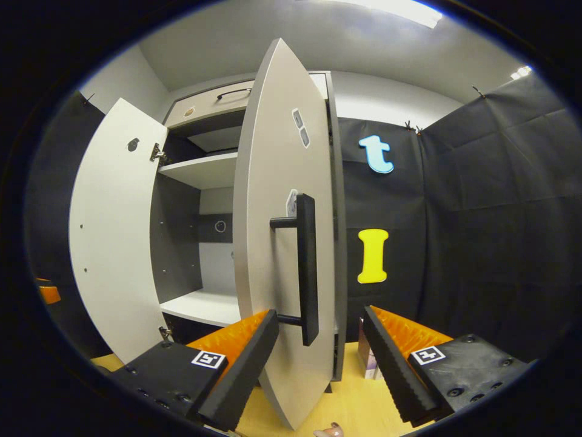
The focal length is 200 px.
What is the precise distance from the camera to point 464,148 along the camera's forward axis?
23.59 inches

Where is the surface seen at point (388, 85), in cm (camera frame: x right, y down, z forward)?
(72.6, -122.5, 104.6)

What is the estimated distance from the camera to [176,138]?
0.510 meters

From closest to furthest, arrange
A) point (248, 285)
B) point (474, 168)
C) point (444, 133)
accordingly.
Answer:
point (248, 285) → point (474, 168) → point (444, 133)

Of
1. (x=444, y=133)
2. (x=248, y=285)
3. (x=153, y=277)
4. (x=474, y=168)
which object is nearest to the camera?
(x=248, y=285)

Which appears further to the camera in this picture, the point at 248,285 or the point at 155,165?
the point at 155,165

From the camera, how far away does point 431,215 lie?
33.61 inches

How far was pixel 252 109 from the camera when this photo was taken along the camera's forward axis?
0.152m

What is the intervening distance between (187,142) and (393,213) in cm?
101.2

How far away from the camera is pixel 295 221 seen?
15.5cm

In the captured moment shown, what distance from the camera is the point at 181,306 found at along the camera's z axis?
45.3cm

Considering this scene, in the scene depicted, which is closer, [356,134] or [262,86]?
[262,86]

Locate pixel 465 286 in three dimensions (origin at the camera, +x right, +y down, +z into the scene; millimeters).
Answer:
(813, 367, 573)

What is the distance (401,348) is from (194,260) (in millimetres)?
721

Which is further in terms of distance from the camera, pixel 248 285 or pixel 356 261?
pixel 356 261

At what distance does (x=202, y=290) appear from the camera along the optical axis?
633mm

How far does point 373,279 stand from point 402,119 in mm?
1173

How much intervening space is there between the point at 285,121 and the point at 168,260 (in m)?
0.555

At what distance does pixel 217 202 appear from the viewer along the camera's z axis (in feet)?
2.250

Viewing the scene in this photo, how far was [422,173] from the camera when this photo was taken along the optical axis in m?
0.908

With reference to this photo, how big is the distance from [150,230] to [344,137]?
1026 millimetres

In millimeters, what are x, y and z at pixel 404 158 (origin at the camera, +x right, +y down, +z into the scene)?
(642, -404, 924)

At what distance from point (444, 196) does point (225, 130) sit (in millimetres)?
1054
